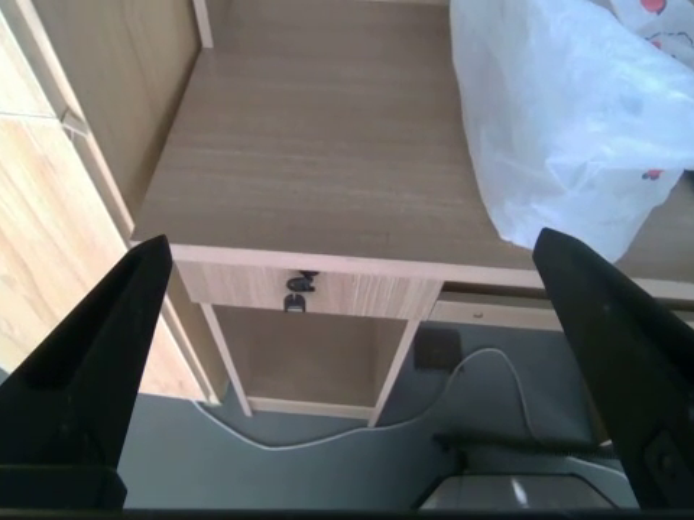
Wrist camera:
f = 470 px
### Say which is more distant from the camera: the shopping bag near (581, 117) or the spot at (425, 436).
spot at (425, 436)

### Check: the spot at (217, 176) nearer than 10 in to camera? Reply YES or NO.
NO

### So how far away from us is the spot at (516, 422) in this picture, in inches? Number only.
43.6

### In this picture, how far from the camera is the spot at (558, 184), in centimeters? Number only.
40.5

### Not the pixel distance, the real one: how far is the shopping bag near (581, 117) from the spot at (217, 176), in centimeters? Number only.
33.9

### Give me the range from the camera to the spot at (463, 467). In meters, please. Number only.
1.040

